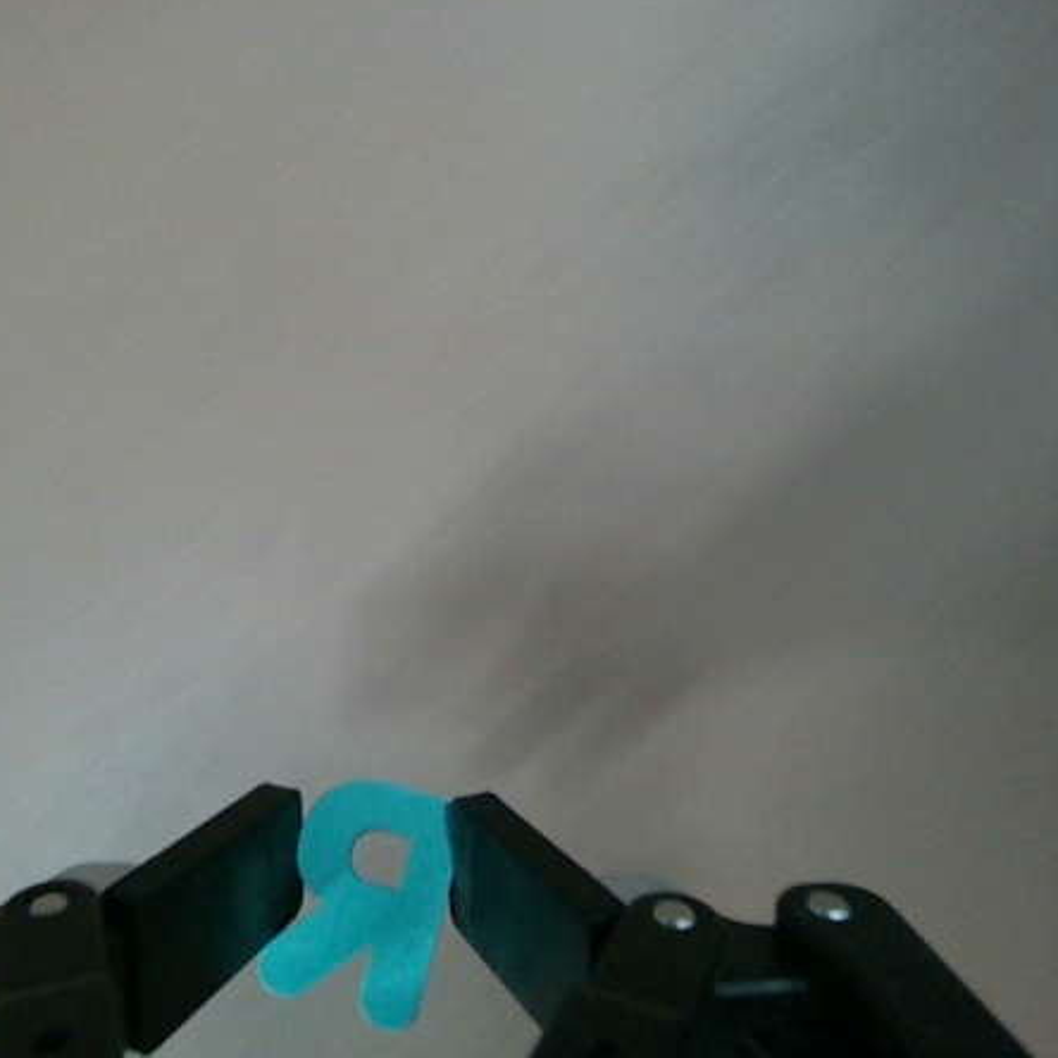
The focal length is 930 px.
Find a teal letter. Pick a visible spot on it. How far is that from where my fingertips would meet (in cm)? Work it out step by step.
Where the fingertips would meet: pixel (378, 845), depth ≈ 16.4 cm
Teal letter: pixel (363, 916), depth ≈ 13.7 cm
Forward = object depth − fingertip depth = 13.7 − 16.4 = -2.7 cm
Right of the fingertips ≈ -0.1 cm
Down from the fingertips ≈ 0.0 cm
Distance = √(forward² + right² + down²) = √((-2.7)² + (-0.1)² + 0.0²) = 2.7 cm
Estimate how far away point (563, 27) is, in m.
0.19
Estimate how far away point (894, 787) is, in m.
0.19
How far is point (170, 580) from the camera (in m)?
0.21
